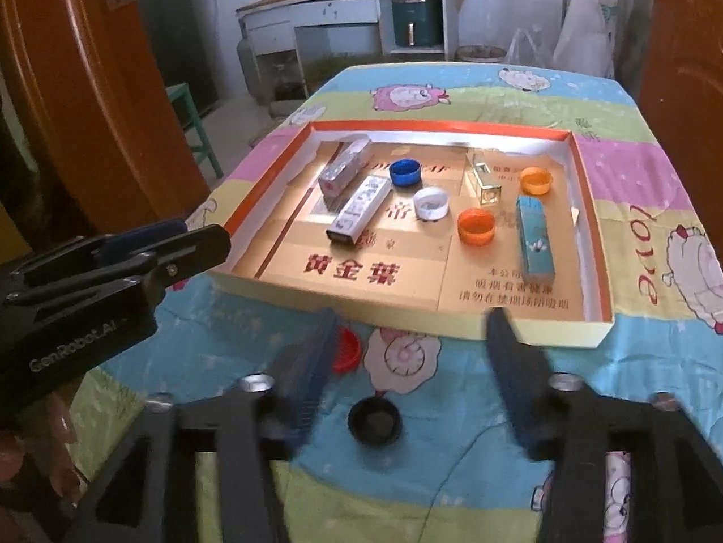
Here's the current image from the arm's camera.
Compared with the spot now at the image centre, does the orange cap at (476, 227) slip out of the picture earlier or later when the camera turns right?
1. earlier 2. later
2. later
Of the orange cap at (476, 227) and the black cap at (375, 423), is the orange cap at (476, 227) the one that isn't nearer the camera?
1. no 2. yes
2. yes
